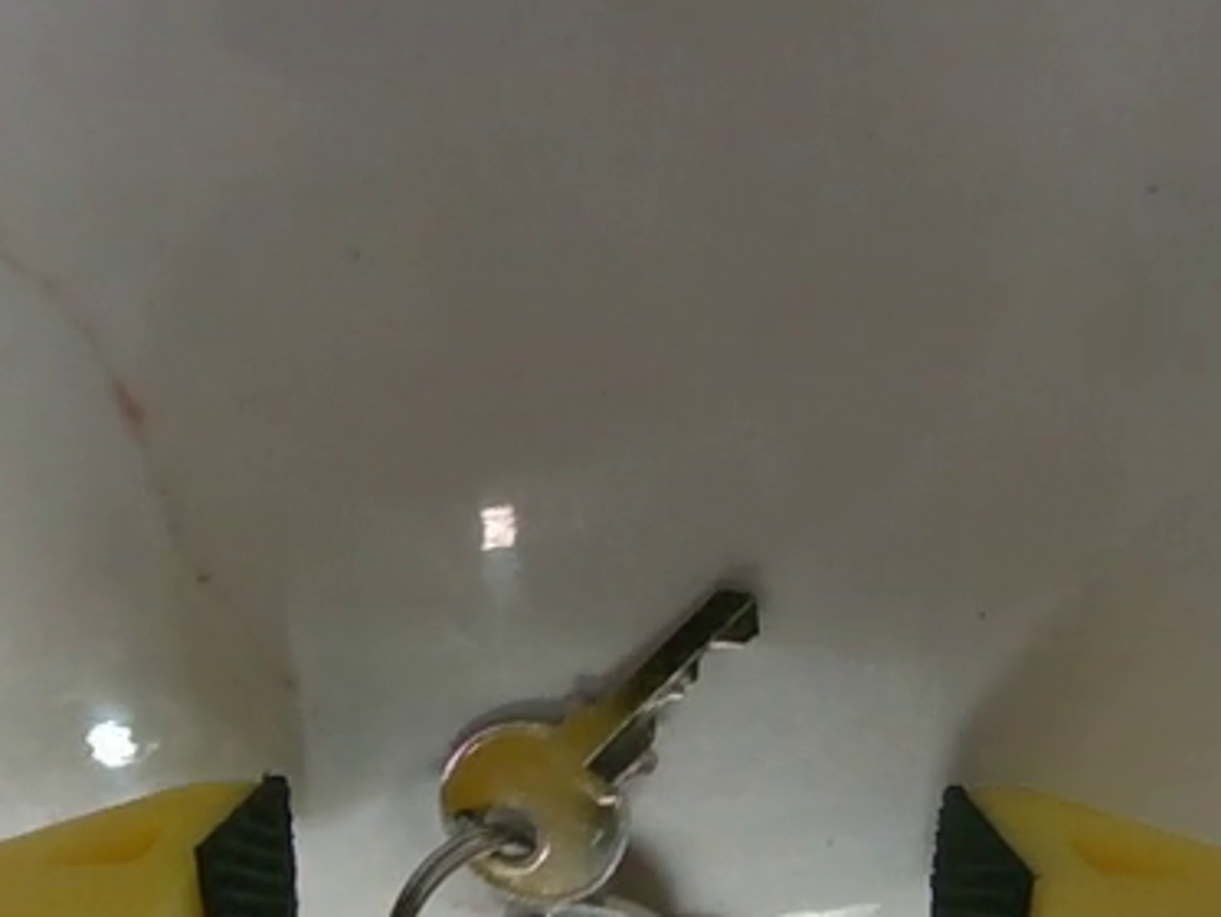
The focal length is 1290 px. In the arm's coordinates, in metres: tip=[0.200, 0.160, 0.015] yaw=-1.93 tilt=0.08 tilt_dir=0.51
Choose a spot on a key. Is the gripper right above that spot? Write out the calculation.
Key: pixel (613, 718)
Where the gripper would land: (618, 841)
Gap right in the picture ≈ -0.001 m
Gap up in the picture ≈ 0.011 m
Picture right, in the arm's axes = (cos(yaw), sin(yaw)) = (cos(-1.93), sin(-1.93)) = (-0.352, -0.936)
Picture up, in the arm's axes = (-sin(yaw), cos(yaw)) = (0.936, -0.352)
Move = gap right · picture right + gap up · picture up = -0.001 · (-0.352, -0.936) + 0.011 · (0.936, -0.352) = (0.011, -0.003) m
Goal = tip + move = (0.200, 0.160) + (0.011, -0.003) = (0.211, 0.157) m
Distance to move = √(0.011² + (-0.003)²) = 0.011 m
Lined up (within 0.02 m)? 0.011 < 0.02, so yes
